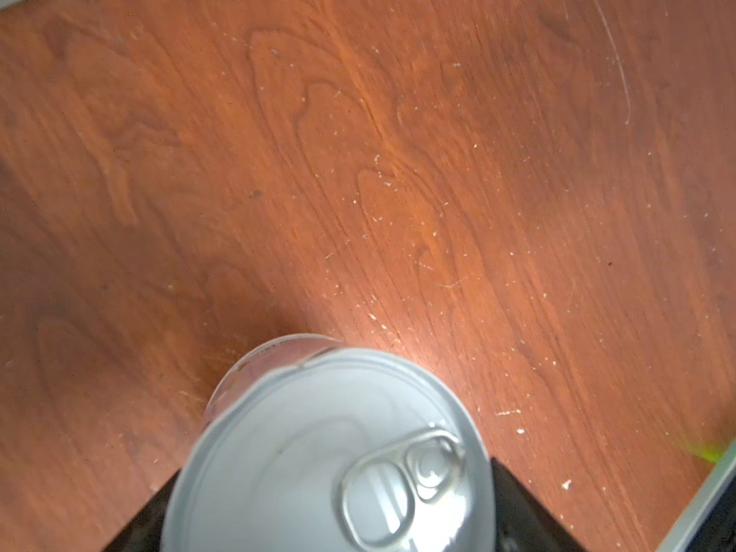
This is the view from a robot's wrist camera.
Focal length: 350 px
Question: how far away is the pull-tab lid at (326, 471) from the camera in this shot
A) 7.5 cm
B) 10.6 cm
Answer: A) 7.5 cm

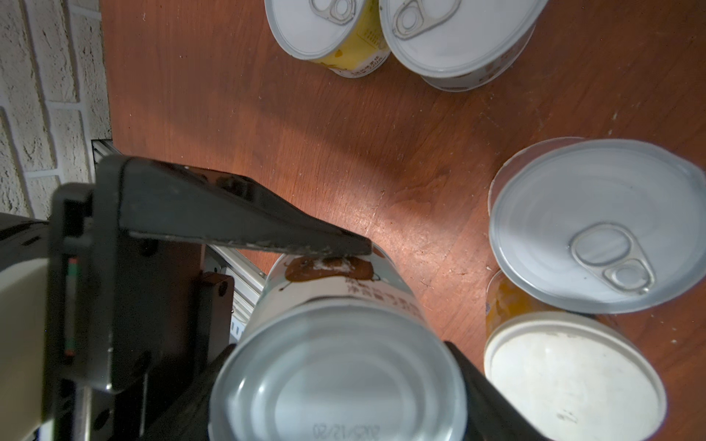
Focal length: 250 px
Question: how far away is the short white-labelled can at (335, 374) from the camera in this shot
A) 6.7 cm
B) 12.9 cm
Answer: A) 6.7 cm

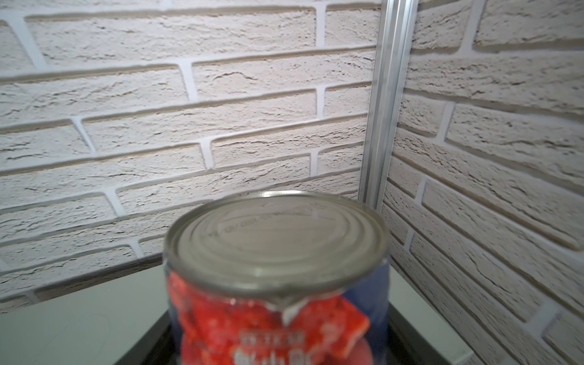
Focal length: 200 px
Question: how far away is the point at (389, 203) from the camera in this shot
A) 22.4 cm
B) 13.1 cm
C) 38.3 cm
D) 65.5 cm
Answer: C) 38.3 cm

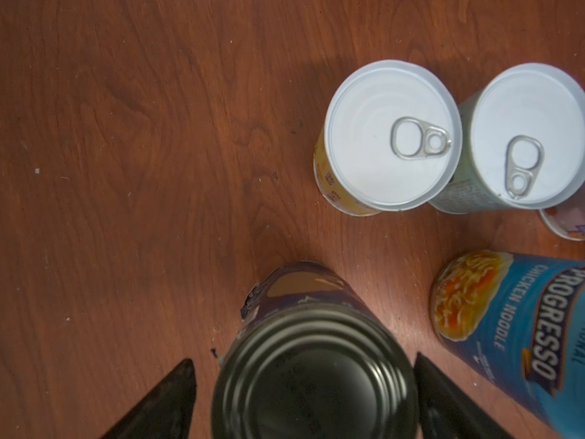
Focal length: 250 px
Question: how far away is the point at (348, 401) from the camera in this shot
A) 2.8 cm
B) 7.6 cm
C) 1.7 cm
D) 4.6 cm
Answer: B) 7.6 cm

